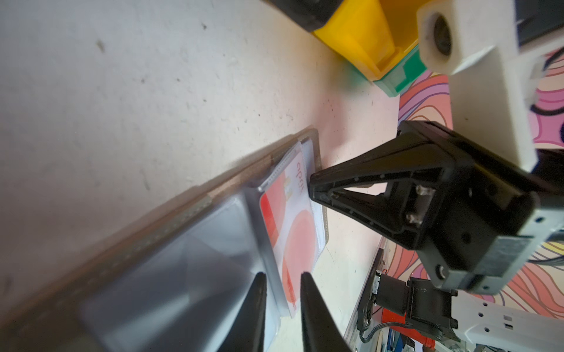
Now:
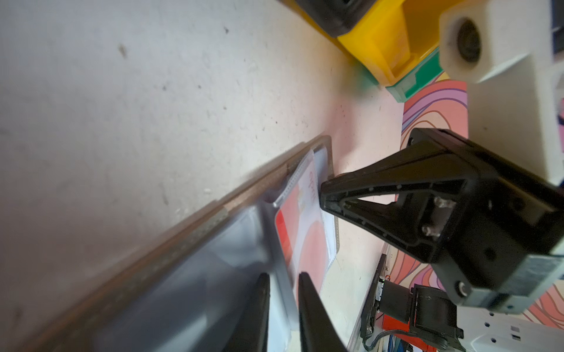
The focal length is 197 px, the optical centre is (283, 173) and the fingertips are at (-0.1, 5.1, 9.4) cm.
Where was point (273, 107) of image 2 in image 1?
[255, 100]
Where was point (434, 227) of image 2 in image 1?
[416, 215]
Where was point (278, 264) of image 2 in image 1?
[264, 249]
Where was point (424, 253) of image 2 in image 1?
[409, 240]
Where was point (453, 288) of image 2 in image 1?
[434, 272]
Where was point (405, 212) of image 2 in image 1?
[391, 201]
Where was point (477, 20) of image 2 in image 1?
[447, 15]
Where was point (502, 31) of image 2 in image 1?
[468, 25]
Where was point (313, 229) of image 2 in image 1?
[302, 218]
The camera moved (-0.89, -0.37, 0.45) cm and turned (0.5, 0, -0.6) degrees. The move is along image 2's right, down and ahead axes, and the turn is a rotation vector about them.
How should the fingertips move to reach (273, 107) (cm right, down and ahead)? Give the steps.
Match in image 1: (255, 100)
Lens distortion: small
Without the rotation = (255, 100) rotated by (-0.5, 0, 0.6) degrees = (256, 102)
Disparity in x = 256 - 273 = -17 px
Pixels from centre = 256 - 283 = -27 px
Depth = (focal length * move right - pixels from centre * move ahead) / disparity = (197 * (-0.89) - (-27) * 0.45) / (-17) = (-175.33 - (-12.15)) / (-17) = -163.18 / (-17) = 9.6 cm
Right of the camera ≈ -0.5 cm
Down from the camera ≈ -3.0 cm
Offset = (right, down, depth) - fingertips = (-0.5, -3.0, 9.6) - (-0.1, 5.1, 9.4) = (-0.4, -8.1, 0.2) cm
Between the fingers? no
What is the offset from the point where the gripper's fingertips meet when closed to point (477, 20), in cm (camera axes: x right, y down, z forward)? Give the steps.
Match in image 1: (447, 15)
Lens distortion: small
Without the rotation = (447, 15) rotated by (-0.5, 0, 0.6) degrees = (447, 20)
Disparity in x = 447 - 477 = -30 px
Pixels from centre = 447 - 283 = 164 px
Depth = (focal length * move right - pixels from centre * move ahead) / disparity = (197 * (-0.89) - 164 * 0.45) / (-30) = (-175.33 - 73.8) / (-30) = -249.13 / (-30) = 8.3 cm
Right of the camera ≈ 8.2 cm
Down from the camera ≈ -6.0 cm
Offset = (right, down, depth) - fingertips = (8.2, -6.0, 8.3) - (-0.1, 5.1, 9.4) = (8.3, -11.1, -1.1) cm
Between the fingers? no
